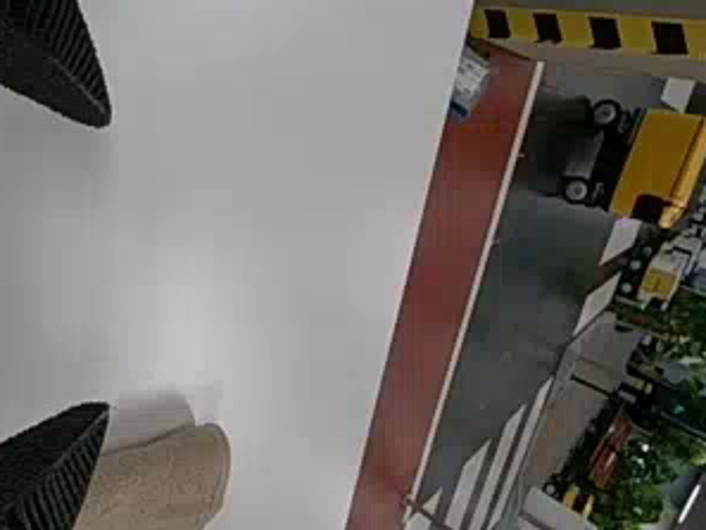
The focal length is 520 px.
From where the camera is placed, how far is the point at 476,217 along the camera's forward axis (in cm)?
284.3

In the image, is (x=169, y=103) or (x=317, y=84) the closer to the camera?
(x=169, y=103)

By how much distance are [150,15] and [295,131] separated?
120 millimetres

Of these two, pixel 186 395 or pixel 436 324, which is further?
pixel 436 324

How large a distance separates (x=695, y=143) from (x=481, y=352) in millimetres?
1894

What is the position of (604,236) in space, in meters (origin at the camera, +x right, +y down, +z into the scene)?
(2.673, -0.305, 5.654)

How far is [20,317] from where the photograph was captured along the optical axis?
229 mm

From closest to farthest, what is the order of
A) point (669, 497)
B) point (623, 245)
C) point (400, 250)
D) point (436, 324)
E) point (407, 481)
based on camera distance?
point (400, 250) → point (436, 324) → point (407, 481) → point (623, 245) → point (669, 497)

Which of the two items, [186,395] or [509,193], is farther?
[509,193]

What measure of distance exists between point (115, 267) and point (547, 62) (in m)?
3.051

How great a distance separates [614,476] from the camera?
9.784m

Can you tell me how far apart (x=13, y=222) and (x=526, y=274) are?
394.1 centimetres

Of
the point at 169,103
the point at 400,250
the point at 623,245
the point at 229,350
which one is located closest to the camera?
the point at 169,103

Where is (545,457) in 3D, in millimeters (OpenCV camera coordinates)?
(2677, 2696, 7362)

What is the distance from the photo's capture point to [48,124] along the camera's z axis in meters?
0.211

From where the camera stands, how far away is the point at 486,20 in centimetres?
198.3

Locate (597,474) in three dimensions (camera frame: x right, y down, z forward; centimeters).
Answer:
(445.4, 382.8, 966.5)

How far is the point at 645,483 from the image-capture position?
9.799 meters

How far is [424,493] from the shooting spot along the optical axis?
3.822 meters

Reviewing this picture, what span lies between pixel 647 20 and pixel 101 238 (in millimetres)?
1911

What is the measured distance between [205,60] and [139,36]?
3.9cm

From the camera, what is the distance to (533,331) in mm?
4649

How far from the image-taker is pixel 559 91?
123.76 inches
